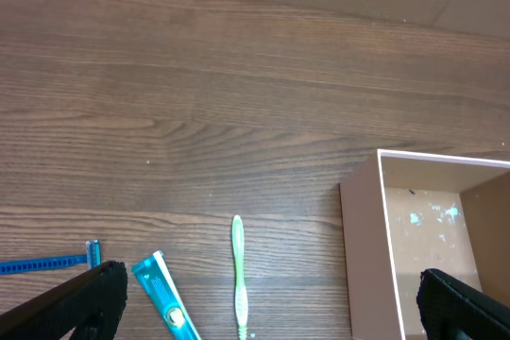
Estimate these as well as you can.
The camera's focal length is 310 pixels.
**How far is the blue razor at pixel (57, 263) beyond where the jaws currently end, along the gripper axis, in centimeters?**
16.6 cm

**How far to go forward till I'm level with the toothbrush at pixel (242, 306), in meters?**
0.156 m

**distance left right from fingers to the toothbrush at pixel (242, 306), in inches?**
left by 1.2 in

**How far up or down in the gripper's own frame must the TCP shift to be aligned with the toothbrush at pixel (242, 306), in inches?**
down by 7.8 in

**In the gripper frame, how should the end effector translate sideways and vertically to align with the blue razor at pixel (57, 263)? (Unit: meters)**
left by 0.218 m / down by 0.149 m

